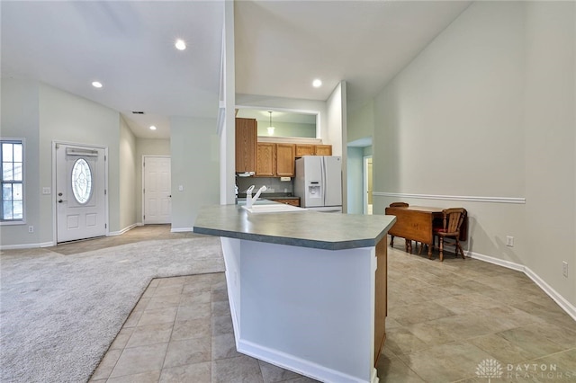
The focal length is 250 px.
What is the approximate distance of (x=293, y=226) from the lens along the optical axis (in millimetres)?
1433

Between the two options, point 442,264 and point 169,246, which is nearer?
point 442,264

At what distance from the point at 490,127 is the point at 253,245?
12.0ft

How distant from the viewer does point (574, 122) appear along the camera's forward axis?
2.11m

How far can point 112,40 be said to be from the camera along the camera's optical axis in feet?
12.3

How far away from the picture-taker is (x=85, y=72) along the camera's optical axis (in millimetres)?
4434

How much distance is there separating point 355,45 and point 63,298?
5.08 m

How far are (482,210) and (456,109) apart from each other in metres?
1.55

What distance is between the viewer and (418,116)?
181 inches

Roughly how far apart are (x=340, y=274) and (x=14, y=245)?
6214 mm

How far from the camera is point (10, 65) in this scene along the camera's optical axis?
13.6 feet

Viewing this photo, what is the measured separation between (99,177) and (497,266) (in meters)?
7.44

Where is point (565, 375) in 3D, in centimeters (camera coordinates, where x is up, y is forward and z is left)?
(-102, 141, -154)

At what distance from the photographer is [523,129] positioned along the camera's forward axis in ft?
9.99

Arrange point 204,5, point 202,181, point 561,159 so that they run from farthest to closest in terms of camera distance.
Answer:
point 202,181 → point 204,5 → point 561,159

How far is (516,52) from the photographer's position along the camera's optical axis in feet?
10.2

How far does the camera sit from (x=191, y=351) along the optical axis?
5.50 feet

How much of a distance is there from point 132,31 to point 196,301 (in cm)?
372

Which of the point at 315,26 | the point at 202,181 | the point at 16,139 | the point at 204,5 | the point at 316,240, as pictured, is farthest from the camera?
the point at 202,181

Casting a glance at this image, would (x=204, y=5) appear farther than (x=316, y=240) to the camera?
Yes

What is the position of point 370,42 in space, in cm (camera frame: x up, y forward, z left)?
(242, 413, -134)

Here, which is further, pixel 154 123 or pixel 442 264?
pixel 154 123

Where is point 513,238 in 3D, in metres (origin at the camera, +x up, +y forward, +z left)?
(-0.60, 3.21, -2.85)
